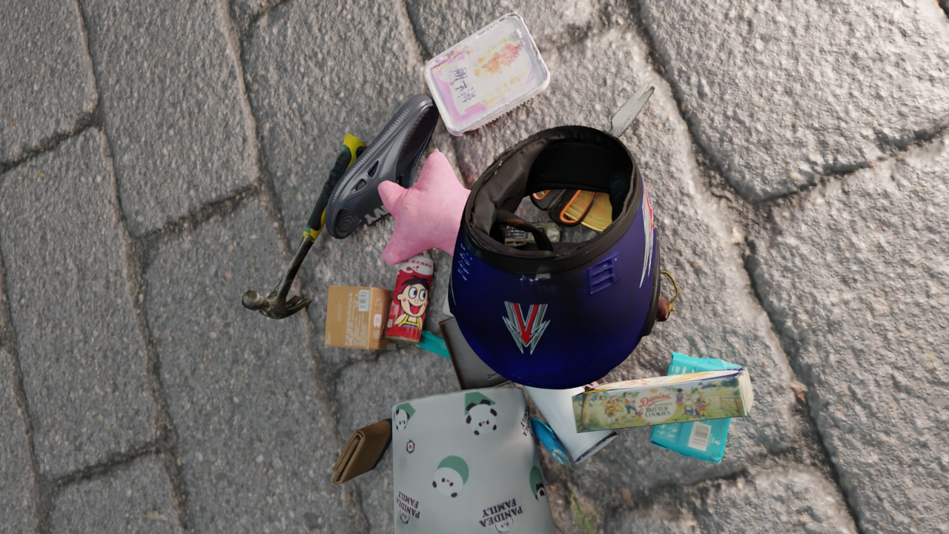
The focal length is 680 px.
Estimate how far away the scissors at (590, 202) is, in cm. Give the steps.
Edge pixels: (534, 205), (654, 87)
True size across the line of sight ≈ 23.1 cm
Size in the image = √((654 - 534)² + (205 - 87)²) = 168 px
Depth = focal length × true size / size in the image = 680 × 23.1 / 168 = 93.5 cm
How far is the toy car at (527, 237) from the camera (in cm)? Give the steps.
Edge pixels: (505, 237), (560, 230)
True size across the line of sight ≈ 8.3 cm
Size in the image = √((560 - 505)² + (237 - 230)²) = 55 px
Depth = focal length × true size / size in the image = 680 × 8.3 / 55 = 102.6 cm
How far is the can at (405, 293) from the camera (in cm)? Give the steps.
Edge pixels: (418, 255), (403, 341)
True size across the line of sight ≈ 13.4 cm
Size in the image = √((418 - 403)² + (341 - 255)²) = 87 px
Depth = focal length × true size / size in the image = 680 × 13.4 / 87 = 104.7 cm
